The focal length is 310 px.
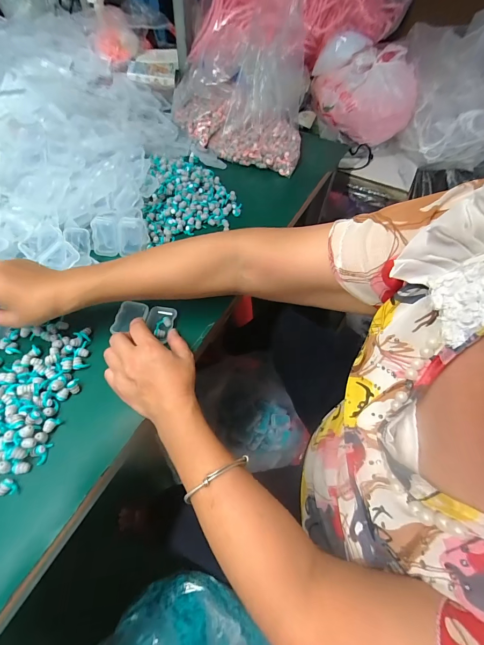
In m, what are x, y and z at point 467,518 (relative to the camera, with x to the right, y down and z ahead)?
(0.124, 0.108, 0.169)

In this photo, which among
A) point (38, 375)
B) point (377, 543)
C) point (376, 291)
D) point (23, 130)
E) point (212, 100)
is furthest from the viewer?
point (212, 100)

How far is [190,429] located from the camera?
0.998ft

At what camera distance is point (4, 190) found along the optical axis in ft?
1.562

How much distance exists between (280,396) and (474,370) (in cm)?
67.6

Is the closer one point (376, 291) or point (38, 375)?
point (376, 291)

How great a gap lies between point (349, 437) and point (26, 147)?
0.665 m

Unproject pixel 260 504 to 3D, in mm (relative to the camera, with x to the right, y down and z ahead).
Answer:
(16, 154, 260)

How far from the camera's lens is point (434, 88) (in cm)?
78.5

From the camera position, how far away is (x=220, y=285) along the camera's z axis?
1.162 ft

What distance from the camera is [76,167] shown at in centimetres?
53.0

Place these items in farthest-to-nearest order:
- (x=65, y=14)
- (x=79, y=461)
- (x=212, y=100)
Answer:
(x=65, y=14) > (x=212, y=100) > (x=79, y=461)

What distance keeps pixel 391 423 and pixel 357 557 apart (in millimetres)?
119

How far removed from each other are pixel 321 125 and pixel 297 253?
69.2cm

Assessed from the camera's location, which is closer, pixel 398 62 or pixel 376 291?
pixel 376 291

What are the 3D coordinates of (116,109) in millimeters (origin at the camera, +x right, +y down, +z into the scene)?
(-284, -483, 694)

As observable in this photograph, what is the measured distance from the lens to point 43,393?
1.124 feet

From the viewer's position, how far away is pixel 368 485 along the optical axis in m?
0.241

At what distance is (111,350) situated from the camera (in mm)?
355

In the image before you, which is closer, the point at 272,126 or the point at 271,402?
the point at 272,126

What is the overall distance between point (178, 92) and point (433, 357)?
0.838 meters

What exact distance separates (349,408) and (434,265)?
0.159 metres

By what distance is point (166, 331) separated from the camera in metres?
0.405
